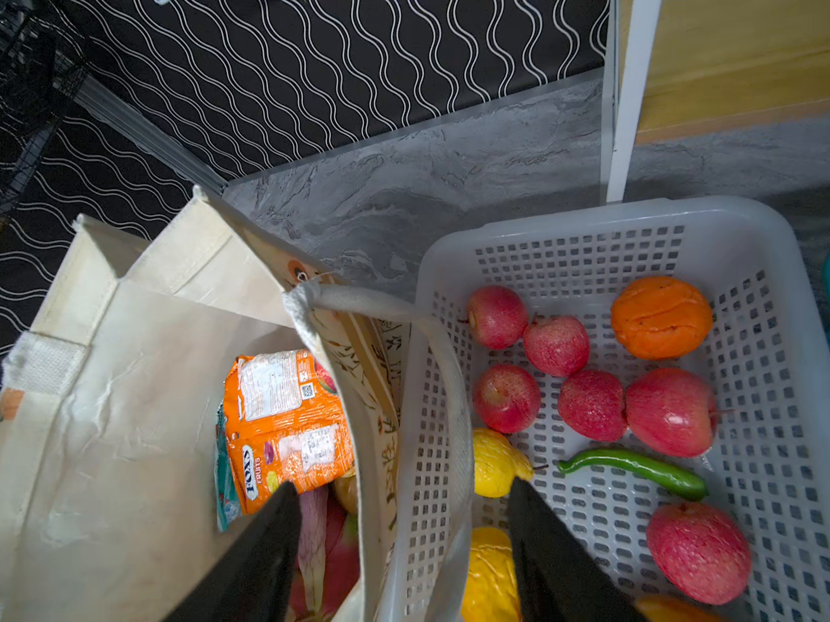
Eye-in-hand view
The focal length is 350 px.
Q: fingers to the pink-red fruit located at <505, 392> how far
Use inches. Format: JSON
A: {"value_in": 9.3}
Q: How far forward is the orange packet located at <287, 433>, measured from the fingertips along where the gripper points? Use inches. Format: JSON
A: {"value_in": 6.4}
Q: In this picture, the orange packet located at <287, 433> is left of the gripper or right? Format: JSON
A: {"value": "left"}
